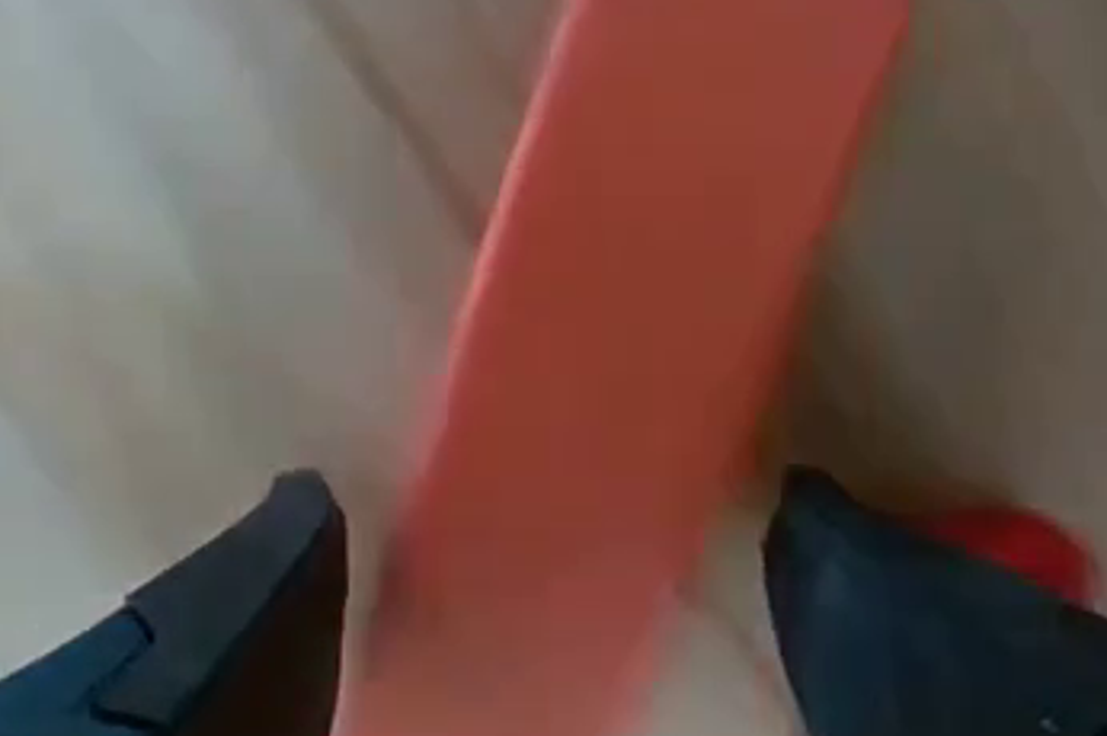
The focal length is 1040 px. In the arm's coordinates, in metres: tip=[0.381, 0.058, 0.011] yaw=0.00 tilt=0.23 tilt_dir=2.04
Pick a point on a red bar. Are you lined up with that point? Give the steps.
Red bar: pixel (641, 337)
Where the gripper would land: (553, 526)
Offset right in the image ≈ 0.008 m
Offset up in the image ≈ 0.021 m
Image right, in the arm's axes = (cos(yaw), sin(yaw)) = (cos(0.00), sin(0.00)) = (1.000, 0.000)
Image up, in the arm's axes = (-sin(yaw), cos(yaw)) = (0.000, 1.000)
Move = offset right * image right + offset up * image up = 0.008 * (1.000, 0.000) + 0.021 * (0.000, 1.000) = (0.008, 0.021) m
Goal = tip + move = (0.381, 0.058) + (0.008, 0.021) = (0.389, 0.079) m
Distance to move = sqrt(0.008^2 + 0.021^2) = 0.022 m
Lined up (within 0.02 m)? 0.022 >= 0.02, so no
